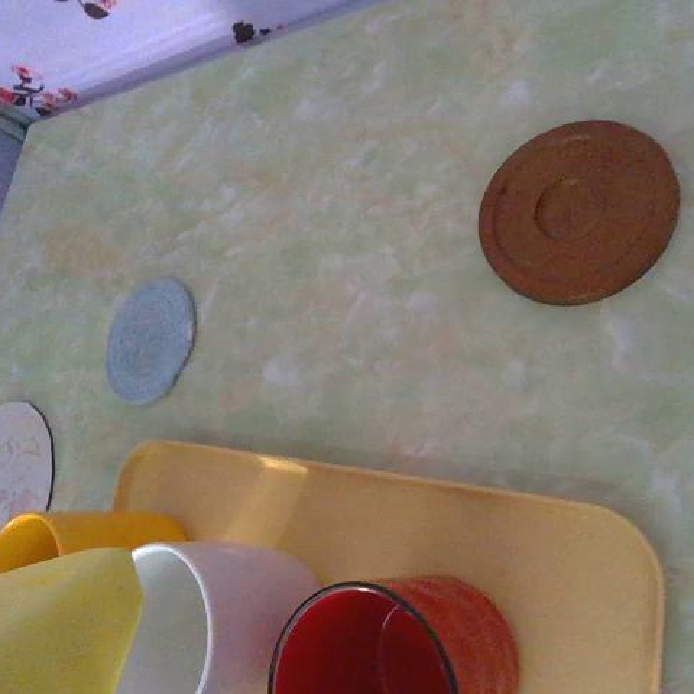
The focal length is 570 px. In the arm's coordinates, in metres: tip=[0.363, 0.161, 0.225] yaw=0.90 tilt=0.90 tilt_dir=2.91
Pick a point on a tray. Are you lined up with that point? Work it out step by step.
Tray: at (568, 570)
Going straight down, the gripper lands at: (625, 554)
Gap right in the image ~ -0.028 m
Gap up in the image ~ -0.007 m
Image right, in the arm's axes = (cos(yaw), sin(yaw)) = (cos(0.90), sin(0.90)) = (0.622, 0.783)
Image up, in the arm's axes = (-sin(yaw), cos(yaw)) = (-0.783, 0.622)
Move = gap right * image right + gap up * image up = -0.028 * (0.622, 0.783) + (-0.007) * (-0.783, 0.622) = (-0.012, -0.026) m
Target = tip + move = (0.363, 0.161) + (-0.012, -0.026) = (0.351, 0.135) m
Distance to move = sqrt((-0.012)**2 + (-0.026)**2) = 0.029 m
Lined up (within 0.02 m)? 0.029 >= 0.02, so no
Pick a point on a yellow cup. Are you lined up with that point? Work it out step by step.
Yellow cup: at (32, 538)
Going straight down, the gripper lands at: (625, 554)
Gap right in the image ~ -0.334 m
Gap up in the image ~ 0.015 m
Image right, in the arm's axes = (cos(yaw), sin(yaw)) = (cos(0.90), sin(0.90)) = (0.622, 0.783)
Image up, in the arm's axes = (-sin(yaw), cos(yaw)) = (-0.783, 0.622)
Move = gap right * image right + gap up * image up = -0.334 * (0.622, 0.783) + 0.015 * (-0.783, 0.622) = (-0.219, -0.252) m
Target = tip + move = (0.363, 0.161) + (-0.219, -0.252) = (0.144, -0.091) m
Distance to move = sqrt((-0.219)**2 + (-0.252)**2) = 0.334 m
Lined up (within 0.02 m)? 0.334 >= 0.02, so no
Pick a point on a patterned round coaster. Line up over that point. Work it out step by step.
Patterned round coaster: at (151, 339)
Going straight down, the gripper lands at: (625, 554)
Gap right in the image ~ -0.351 m
Gap up in the image ~ 0.175 m
Image right, in the arm's axes = (cos(yaw), sin(yaw)) = (cos(0.90), sin(0.90)) = (0.622, 0.783)
Image up, in the arm's axes = (-sin(yaw), cos(yaw)) = (-0.783, 0.622)
Move = gap right * image right + gap up * image up = -0.351 * (0.622, 0.783) + 0.175 * (-0.783, 0.622) = (-0.355, -0.166) m
Target = tip + move = (0.363, 0.161) + (-0.355, -0.166) = (0.008, -0.005) m
Distance to move = sqrt((-0.355)**2 + (-0.166)**2) = 0.392 m
Lined up to begin with (within 0.02 m)? 0.392 >= 0.02, so no
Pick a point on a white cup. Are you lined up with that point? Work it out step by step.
White cup: at (221, 600)
Going straight down, the gripper lands at: (625, 554)
Gap right in the image ~ -0.158 m
Gap up in the image ~ -0.016 m
Image right, in the arm's axes = (cos(yaw), sin(yaw)) = (cos(0.90), sin(0.90)) = (0.622, 0.783)
Image up, in the arm's axes = (-sin(yaw), cos(yaw)) = (-0.783, 0.622)
Move = gap right * image right + gap up * image up = -0.158 * (0.622, 0.783) + (-0.016) * (-0.783, 0.622) = (-0.086, -0.134) m
Target = tip + move = (0.363, 0.161) + (-0.086, -0.134) = (0.277, 0.027) m
Distance to move = sqrt((-0.086)**2 + (-0.134)**2) = 0.159 m
Lined up (within 0.02 m)? 0.159 >= 0.02, so no
